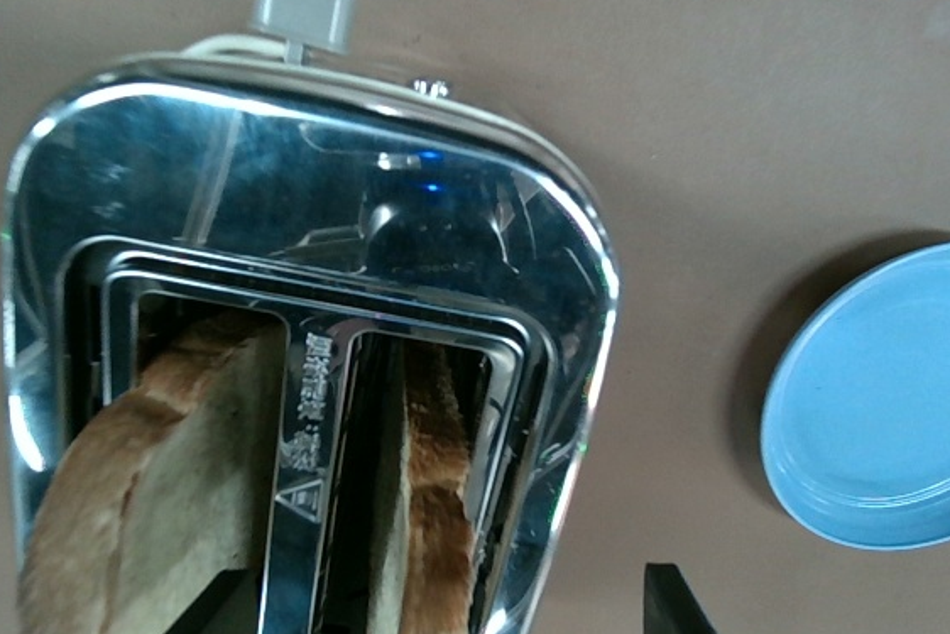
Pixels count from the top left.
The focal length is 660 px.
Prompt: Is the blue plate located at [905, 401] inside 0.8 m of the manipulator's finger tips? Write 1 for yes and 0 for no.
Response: 1

